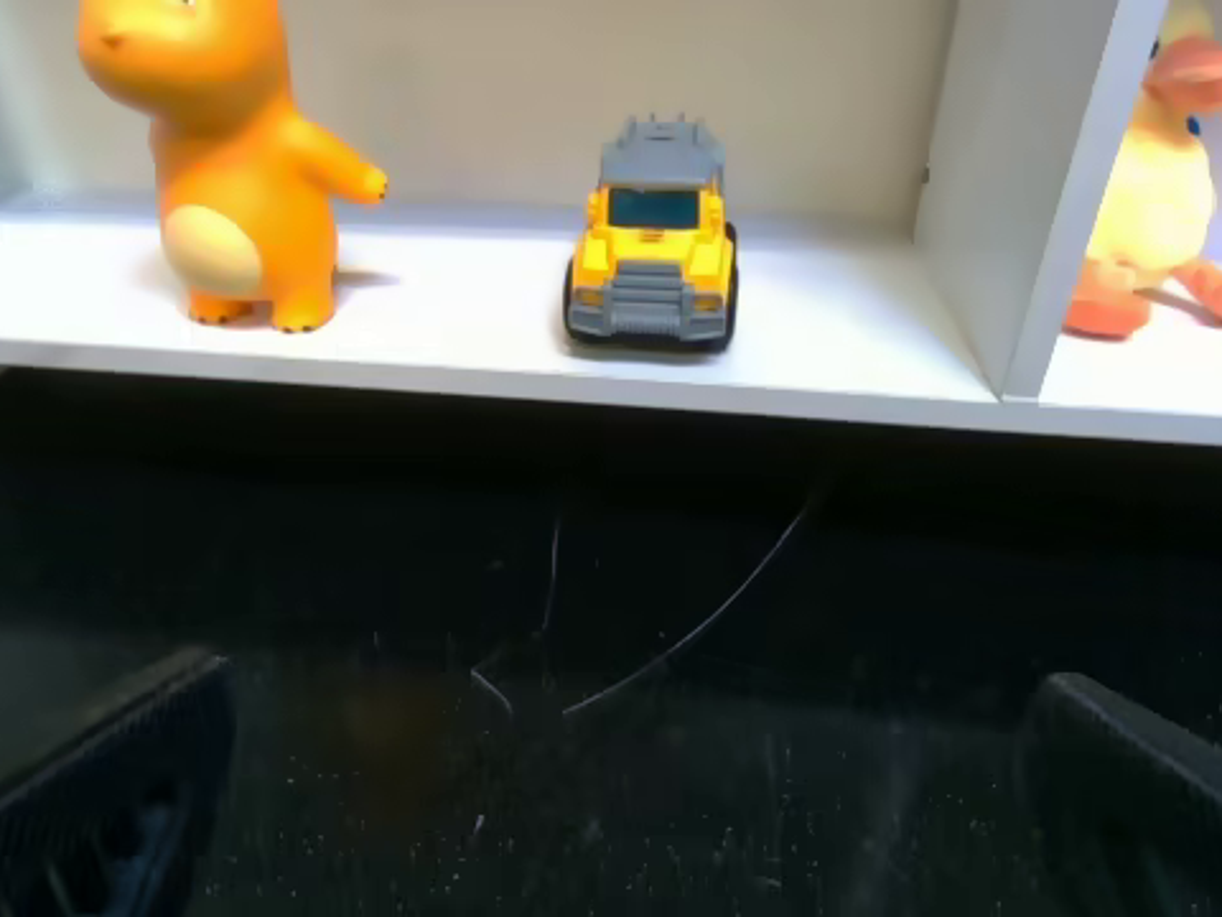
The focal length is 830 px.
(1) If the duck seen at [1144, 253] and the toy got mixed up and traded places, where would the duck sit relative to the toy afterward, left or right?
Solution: left
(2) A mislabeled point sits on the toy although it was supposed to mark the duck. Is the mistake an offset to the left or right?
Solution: left
